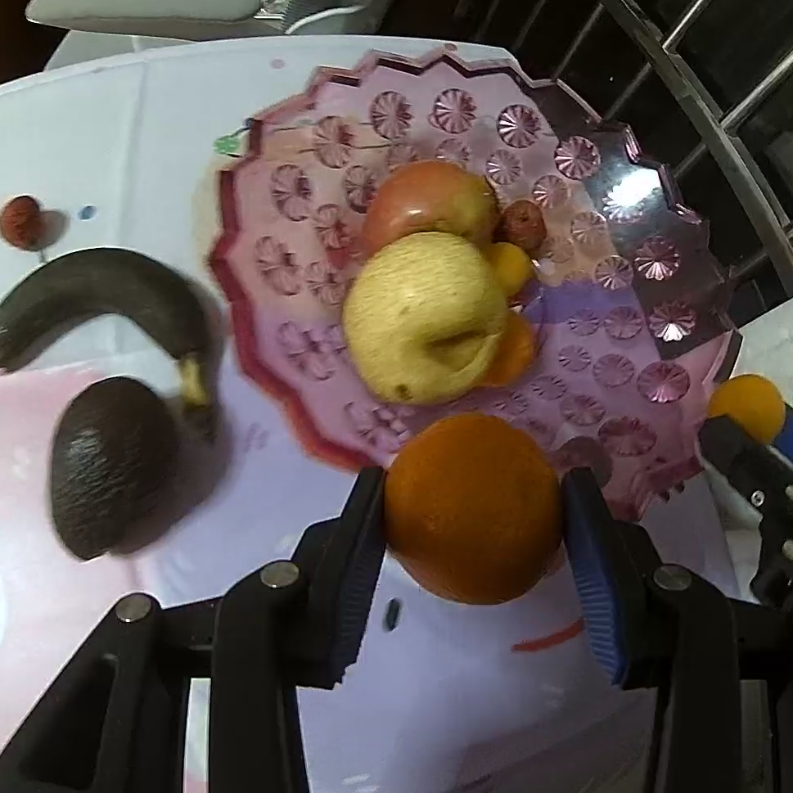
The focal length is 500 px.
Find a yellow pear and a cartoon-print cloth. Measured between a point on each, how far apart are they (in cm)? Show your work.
Yellow pear: pixel (423, 307), depth ≈ 17.9 cm
Cartoon-print cloth: pixel (473, 728), depth ≈ 19.7 cm
Gap across the image ≈ 20.0 cm
Depth gap = 19.7 - 17.9 = 1.8 cm
Straight-line distance = sqrt(gap across the image^2 + depth gap^2) = sqrt(20.0^2 + 1.8^2) = 20.1 cm
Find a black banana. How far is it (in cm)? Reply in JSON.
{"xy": [83, 285], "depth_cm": 18.9}
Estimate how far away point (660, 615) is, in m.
0.07
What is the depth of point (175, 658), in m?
0.06
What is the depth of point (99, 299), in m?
0.19
